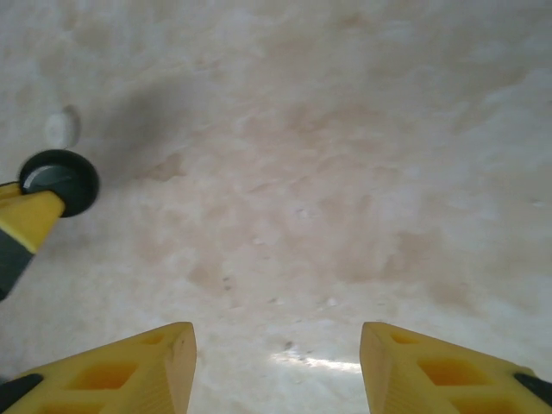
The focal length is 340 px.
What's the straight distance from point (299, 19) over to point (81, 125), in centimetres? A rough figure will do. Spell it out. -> Thirty-one centimetres
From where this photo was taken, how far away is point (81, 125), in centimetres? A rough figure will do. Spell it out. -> Forty-three centimetres
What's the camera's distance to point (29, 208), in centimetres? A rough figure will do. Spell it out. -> Twenty-one centimetres
